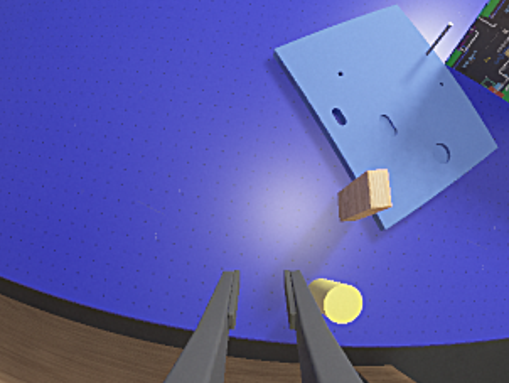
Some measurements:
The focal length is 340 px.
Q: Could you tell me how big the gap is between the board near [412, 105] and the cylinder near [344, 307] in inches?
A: 2.7 inches
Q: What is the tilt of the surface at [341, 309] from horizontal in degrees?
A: 0 deg
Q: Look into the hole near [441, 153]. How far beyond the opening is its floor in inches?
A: 0.2 inches
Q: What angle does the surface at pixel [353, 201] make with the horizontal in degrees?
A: 90 deg
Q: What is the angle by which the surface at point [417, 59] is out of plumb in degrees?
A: 89 deg
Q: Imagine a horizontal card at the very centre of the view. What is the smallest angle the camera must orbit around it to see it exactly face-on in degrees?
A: 11 deg
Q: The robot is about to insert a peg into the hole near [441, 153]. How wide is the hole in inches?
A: 0.9 inches
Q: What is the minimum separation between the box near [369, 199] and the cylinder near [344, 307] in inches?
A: 2.2 inches
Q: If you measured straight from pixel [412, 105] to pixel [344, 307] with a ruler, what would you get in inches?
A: 8.9 inches
